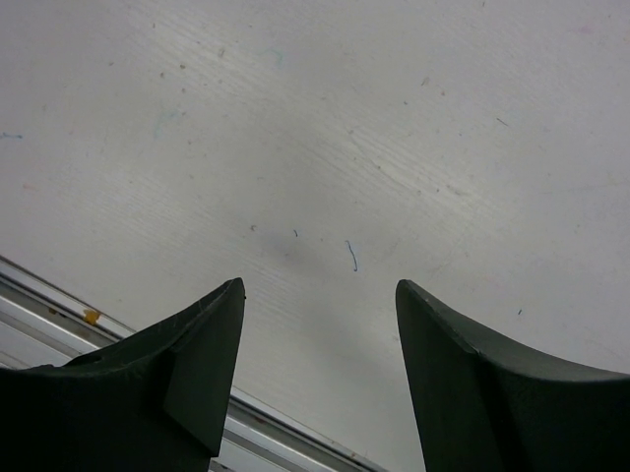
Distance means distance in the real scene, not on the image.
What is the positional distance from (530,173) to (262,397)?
0.861ft

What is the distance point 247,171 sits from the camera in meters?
0.278

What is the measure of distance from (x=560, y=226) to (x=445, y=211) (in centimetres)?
8.8

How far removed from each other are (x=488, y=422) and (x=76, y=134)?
0.310 metres

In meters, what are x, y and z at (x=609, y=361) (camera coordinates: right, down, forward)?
(0.224, 0.093, 0.299)

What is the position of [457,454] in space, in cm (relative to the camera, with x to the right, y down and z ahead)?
(2.9, 4.6, 8.3)

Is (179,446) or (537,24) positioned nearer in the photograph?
(179,446)

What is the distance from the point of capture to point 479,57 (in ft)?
0.885

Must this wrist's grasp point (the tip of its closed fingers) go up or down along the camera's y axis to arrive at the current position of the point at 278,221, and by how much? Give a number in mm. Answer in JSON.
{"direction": "up", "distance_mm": 33}

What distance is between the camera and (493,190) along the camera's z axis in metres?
0.282

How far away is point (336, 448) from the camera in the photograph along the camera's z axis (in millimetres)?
306

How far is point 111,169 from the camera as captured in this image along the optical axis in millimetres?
277

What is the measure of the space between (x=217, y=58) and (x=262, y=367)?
0.228 m

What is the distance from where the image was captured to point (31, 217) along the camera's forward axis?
0.280 meters

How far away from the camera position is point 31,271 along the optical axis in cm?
28.6

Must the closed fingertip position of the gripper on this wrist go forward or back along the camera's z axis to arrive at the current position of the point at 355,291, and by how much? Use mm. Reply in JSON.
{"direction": "forward", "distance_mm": 141}

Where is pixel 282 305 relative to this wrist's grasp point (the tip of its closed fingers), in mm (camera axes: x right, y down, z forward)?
(-29, 29, 141)

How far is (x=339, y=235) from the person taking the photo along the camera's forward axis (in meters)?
0.285

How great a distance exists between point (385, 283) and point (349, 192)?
2.87 inches

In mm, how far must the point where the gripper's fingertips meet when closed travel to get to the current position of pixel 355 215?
141

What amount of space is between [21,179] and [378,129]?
260 millimetres

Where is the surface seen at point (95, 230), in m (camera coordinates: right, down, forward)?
(-0.167, -0.009, 0.282)

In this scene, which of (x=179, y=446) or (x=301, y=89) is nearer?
(x=179, y=446)

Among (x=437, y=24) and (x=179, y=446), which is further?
(x=437, y=24)

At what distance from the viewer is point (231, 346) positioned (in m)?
0.130
